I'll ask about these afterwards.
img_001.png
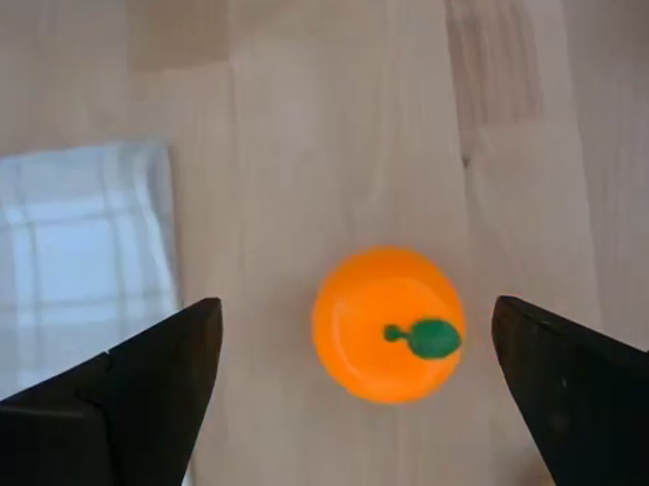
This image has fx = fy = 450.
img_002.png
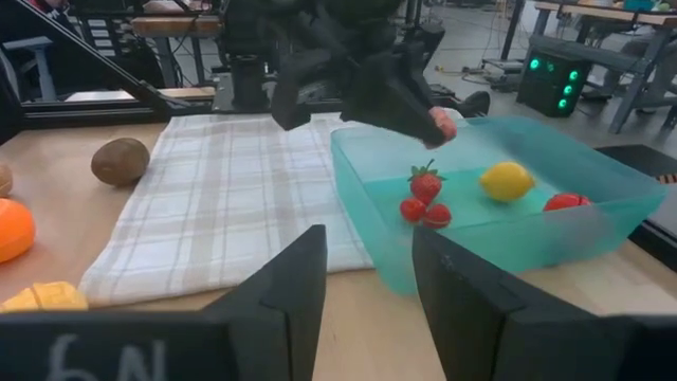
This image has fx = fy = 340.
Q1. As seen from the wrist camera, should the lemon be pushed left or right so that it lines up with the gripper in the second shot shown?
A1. left

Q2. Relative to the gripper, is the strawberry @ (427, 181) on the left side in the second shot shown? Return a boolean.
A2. False

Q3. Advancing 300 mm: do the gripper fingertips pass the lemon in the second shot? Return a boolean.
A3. True

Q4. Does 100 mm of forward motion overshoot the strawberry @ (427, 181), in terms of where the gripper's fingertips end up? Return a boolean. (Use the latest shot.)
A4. False

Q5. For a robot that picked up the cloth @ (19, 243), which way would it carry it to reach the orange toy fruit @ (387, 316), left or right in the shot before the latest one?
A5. right

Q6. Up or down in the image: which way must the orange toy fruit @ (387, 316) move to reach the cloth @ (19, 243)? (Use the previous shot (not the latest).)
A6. up

